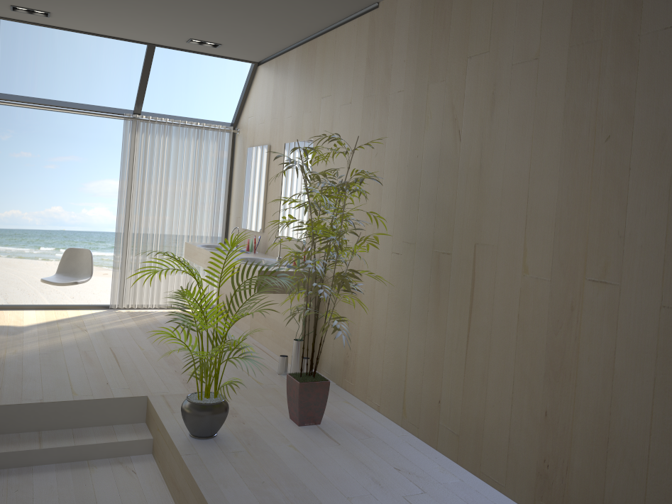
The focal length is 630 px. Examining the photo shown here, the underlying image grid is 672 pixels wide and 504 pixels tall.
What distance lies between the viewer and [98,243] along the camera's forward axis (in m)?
16.3

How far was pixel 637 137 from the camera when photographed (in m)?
2.45

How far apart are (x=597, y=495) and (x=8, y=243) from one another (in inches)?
621

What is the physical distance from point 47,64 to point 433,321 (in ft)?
49.0

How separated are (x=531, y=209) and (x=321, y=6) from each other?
2.43 meters

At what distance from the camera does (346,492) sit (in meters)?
2.98

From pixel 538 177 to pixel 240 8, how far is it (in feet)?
9.43

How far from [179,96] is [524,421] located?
599 inches

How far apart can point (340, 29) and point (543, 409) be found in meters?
3.27

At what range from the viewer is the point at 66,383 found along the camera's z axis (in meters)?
4.20

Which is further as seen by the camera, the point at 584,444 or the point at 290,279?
the point at 290,279

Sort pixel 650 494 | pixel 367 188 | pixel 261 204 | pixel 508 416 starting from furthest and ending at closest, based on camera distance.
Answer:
pixel 261 204, pixel 367 188, pixel 508 416, pixel 650 494

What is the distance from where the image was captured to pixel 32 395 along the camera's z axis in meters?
3.93

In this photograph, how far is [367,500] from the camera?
291 cm

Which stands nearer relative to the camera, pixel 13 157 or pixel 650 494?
pixel 650 494

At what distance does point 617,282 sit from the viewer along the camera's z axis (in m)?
2.53

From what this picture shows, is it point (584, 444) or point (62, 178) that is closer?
point (584, 444)

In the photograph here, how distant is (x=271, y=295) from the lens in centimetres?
558

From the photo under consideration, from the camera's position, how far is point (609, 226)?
257 cm

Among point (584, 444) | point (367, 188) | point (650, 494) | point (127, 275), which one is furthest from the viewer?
point (127, 275)

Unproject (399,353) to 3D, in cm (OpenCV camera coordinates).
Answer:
(39, 62, 394)

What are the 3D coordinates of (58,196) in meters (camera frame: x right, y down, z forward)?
(-7.03, -1.40, 15.81)

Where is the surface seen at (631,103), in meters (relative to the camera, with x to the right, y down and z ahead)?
(1.18, -0.59, 2.48)
